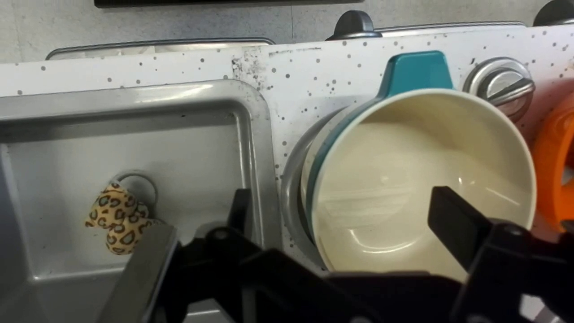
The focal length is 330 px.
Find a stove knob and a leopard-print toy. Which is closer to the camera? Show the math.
Stove knob: at (502, 87), depth ~ 23.8 cm
Leopard-print toy: at (119, 215), depth ~ 27.9 cm
Compare the depths: 23.8 < 27.9
Closer to the camera: stove knob
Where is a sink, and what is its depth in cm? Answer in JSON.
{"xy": [41, 107], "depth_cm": 22.6}
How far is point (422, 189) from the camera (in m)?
0.21
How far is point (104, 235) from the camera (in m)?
0.32
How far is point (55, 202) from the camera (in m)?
0.31
